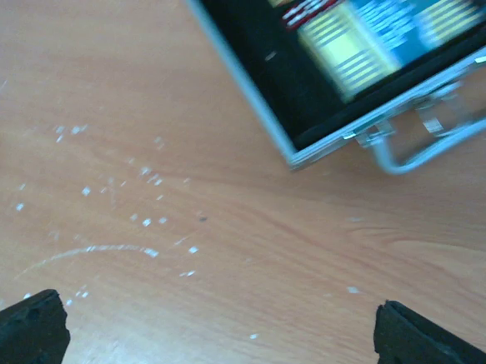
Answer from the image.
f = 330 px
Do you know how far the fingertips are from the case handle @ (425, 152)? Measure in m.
0.195 meters in a straight line.
